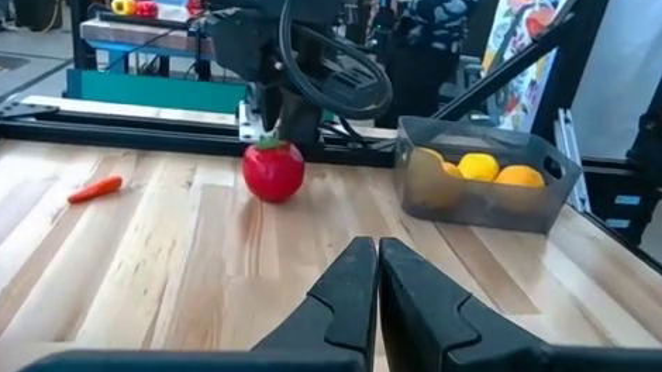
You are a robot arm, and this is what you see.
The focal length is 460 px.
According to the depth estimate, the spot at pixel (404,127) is 60.0 cm from the camera.
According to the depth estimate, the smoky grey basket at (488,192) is 50.1 cm from the camera.
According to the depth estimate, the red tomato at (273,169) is 47.7 cm from the camera.
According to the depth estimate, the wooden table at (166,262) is 38.0 cm from the camera.
